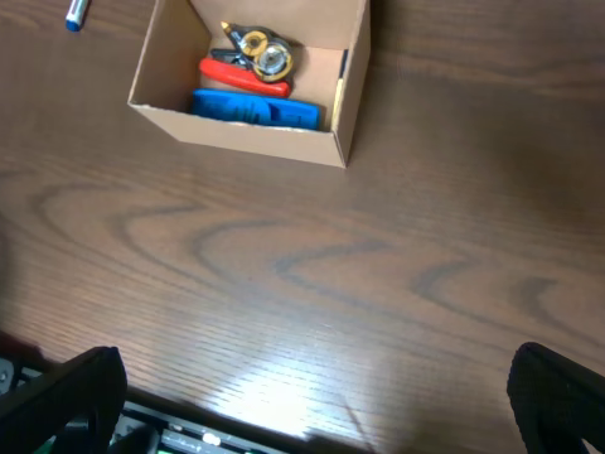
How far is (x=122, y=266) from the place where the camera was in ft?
1.47

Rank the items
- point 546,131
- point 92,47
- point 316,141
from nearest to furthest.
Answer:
point 316,141, point 546,131, point 92,47

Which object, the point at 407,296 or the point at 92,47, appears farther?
the point at 92,47

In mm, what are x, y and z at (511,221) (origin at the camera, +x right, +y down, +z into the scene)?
(199, -5, 382)

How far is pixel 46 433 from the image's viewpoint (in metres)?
0.07

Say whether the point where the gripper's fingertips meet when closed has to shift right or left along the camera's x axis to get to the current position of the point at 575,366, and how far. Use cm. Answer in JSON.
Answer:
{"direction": "right", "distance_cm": 5.0}

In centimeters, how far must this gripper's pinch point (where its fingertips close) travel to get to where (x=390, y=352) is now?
31.3

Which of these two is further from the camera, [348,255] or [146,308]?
[146,308]

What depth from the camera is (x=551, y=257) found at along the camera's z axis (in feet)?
1.22

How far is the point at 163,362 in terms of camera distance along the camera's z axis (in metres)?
0.42

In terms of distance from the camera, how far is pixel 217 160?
448 mm

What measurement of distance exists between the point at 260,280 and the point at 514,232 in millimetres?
252

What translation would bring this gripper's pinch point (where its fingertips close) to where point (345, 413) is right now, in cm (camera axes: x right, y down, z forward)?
(3.9, 14.1, 28.9)

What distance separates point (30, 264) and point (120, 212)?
12.2cm

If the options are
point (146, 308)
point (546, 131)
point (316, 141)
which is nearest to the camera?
point (316, 141)

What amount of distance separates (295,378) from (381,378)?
3.24 inches

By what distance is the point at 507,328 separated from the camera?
369 millimetres

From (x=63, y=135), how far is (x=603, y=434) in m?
0.56

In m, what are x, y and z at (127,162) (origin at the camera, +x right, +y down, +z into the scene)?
(-0.198, -0.074, 0.468)

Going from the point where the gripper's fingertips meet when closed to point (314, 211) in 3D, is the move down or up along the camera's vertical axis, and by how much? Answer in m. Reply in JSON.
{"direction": "up", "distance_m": 0.051}

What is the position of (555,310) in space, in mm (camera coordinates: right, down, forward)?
(230, 76, 364)

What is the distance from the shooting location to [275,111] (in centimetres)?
42.1

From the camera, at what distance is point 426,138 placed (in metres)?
0.41

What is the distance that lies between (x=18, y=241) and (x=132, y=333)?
0.18 metres

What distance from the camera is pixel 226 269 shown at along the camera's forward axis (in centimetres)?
42.7

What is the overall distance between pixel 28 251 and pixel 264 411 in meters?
0.33
